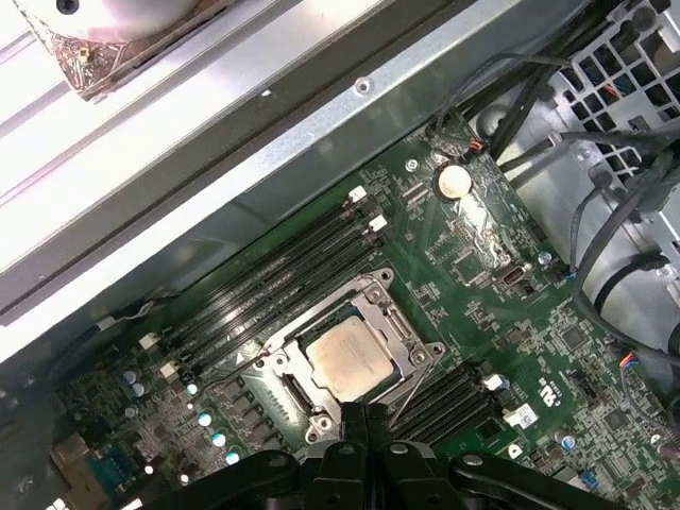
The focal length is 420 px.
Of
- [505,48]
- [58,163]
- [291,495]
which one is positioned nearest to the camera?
[291,495]

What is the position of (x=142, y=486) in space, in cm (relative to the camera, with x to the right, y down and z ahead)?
(-11.2, 13.0, 23.9)

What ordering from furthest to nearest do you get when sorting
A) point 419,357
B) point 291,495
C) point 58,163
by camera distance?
point 58,163, point 419,357, point 291,495

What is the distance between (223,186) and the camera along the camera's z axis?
0.109 metres

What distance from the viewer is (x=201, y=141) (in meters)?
0.108

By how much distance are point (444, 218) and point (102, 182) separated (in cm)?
22.6

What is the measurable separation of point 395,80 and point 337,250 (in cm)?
15.2

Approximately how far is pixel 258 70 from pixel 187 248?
157 mm

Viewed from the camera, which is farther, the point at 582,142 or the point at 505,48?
the point at 582,142

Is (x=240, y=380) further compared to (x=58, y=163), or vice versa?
(x=58, y=163)

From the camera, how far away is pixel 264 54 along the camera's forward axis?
28.2cm

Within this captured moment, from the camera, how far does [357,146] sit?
207 mm

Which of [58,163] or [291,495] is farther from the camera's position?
[58,163]

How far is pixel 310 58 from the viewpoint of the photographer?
108 millimetres

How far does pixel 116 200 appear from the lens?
10.8 cm

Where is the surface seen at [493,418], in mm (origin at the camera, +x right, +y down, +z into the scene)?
(93, 94, 249)

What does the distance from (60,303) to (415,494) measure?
99 mm

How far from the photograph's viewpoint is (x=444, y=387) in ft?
0.838

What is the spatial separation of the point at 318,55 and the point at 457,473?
0.369 feet

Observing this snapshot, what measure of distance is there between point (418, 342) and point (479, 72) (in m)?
0.154

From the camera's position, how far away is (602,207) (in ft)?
0.903

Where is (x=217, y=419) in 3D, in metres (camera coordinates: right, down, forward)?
(-0.073, 0.097, 0.257)

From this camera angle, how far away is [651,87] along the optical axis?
209 millimetres
